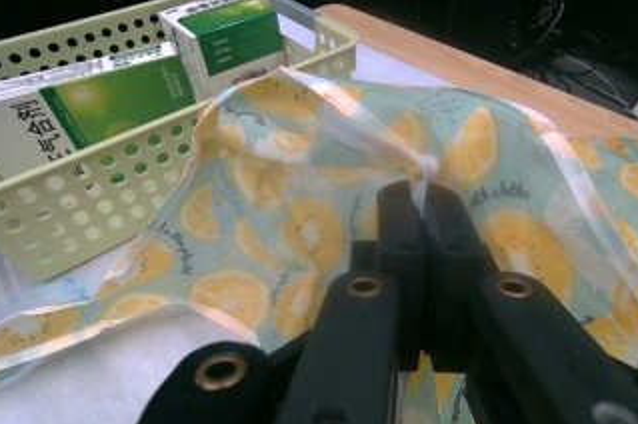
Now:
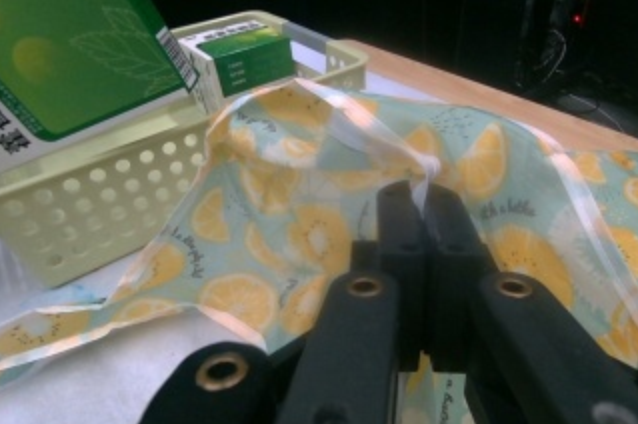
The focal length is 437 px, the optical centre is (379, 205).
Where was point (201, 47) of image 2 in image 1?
[183, 21]
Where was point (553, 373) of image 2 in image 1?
on the gripper
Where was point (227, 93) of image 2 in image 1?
[212, 71]
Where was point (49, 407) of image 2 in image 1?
[47, 405]
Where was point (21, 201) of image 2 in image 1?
[3, 200]
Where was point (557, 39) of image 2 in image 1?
out of view
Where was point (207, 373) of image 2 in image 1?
on the gripper
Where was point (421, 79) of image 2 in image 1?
[414, 50]
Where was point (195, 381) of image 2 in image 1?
on the gripper
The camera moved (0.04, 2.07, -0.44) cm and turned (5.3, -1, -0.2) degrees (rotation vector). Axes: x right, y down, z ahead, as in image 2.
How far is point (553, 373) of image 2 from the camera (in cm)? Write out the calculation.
Match in image 1: it moves with the camera, so can't triangulate
Estimated depth ≈ 5.5 cm
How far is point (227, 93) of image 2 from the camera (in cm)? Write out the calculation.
Match in image 1: (212, 71)
Lens distortion: small
Without the rotation = (212, 71) rotated by (-5.3, 1, 0.2) degrees = (225, 114)
Parallax in y = 114 − 93 = 21 px
Pixels from centre = 114 − 205 = -91 px
Depth = (focal length × move down − pixels from centre × move ahead) / parallax = (437 × 2.07 − (-91) × (-0.44)) / 21 = (904.59 − 40.04) / 21 = 864.55 / 21 = 41.2 cm
